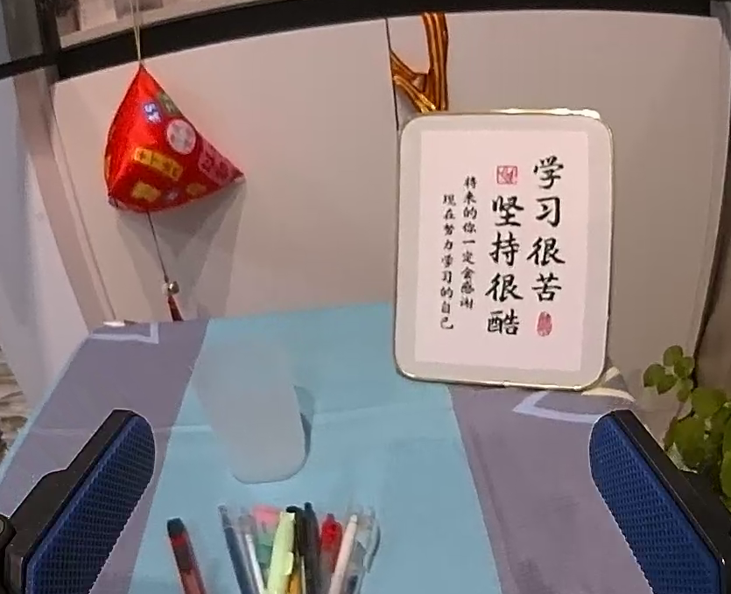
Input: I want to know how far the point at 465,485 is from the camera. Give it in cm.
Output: Approximately 37.8cm
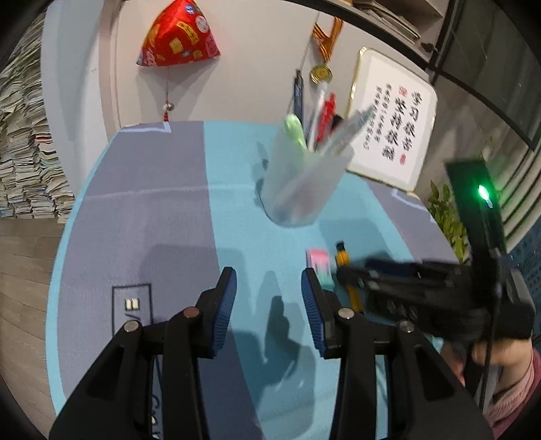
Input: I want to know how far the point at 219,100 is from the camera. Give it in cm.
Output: Approximately 49.7cm
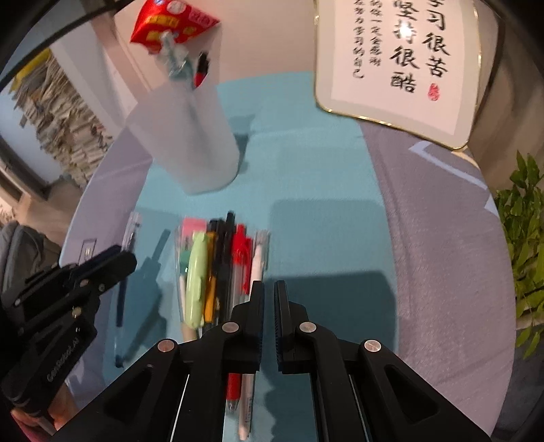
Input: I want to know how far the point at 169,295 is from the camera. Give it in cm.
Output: Approximately 15.0cm
